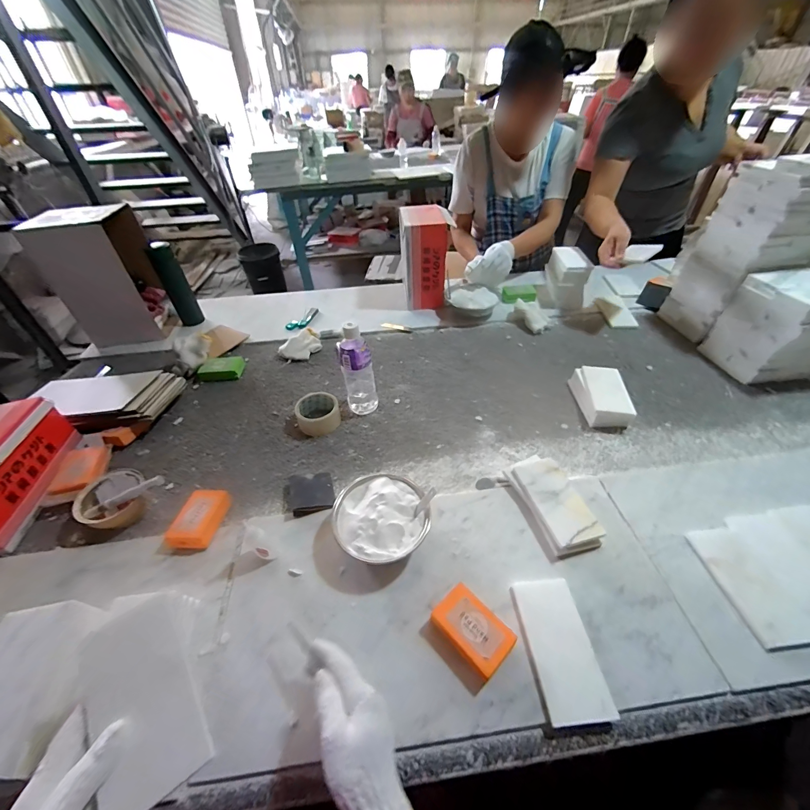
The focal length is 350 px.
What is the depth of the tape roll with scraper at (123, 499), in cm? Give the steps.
Edges: (72, 517), (163, 478)
True span ≈ 16.4 cm
Span in pixels = √((163 − 72)² + (517 − 478)²) = 99 px
Distance from the camera = focal length × true span / span in pixels = 350 × 16.4 / 99 = 58.0 cm
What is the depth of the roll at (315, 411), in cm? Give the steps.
Edges: (294, 414), (340, 414)
True span ≈ 10.0 cm
Span in pixels = 340 − 294 = 46 px
Distance from the camera = focal length × true span / span in pixels = 350 × 10.0 / 46 = 76.1 cm
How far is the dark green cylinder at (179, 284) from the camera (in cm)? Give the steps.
Edges: (154, 242), (196, 325)
True span ≈ 26.9 cm
Span in pixels = √((196 − 154)² + (325 − 242)²) = 93 px
Distance from the camera = focal length × true span / span in pixels = 350 × 26.9 / 93 = 101.2 cm
